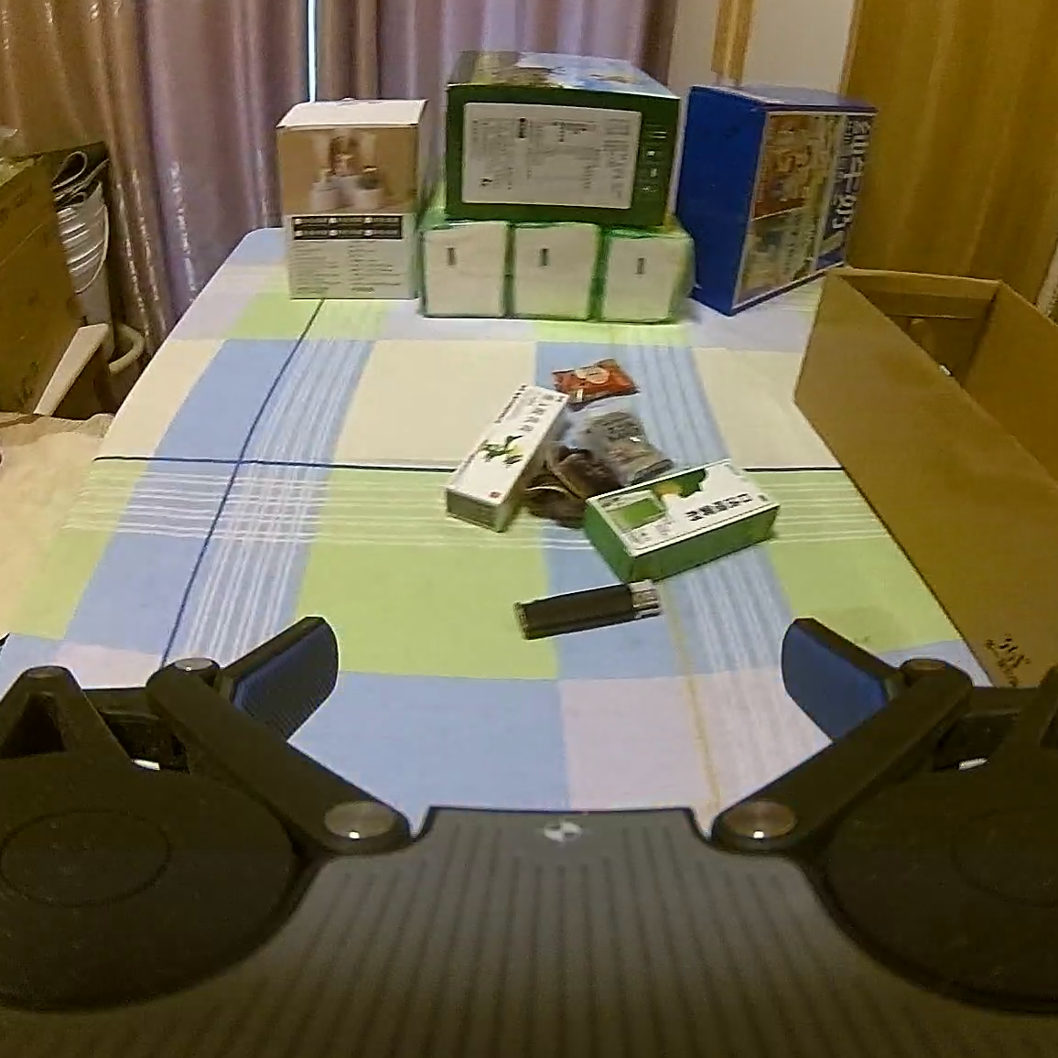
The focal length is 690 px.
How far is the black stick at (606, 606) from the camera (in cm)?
40.0
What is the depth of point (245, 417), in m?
0.50
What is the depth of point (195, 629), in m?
0.34
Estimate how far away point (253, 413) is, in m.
0.50
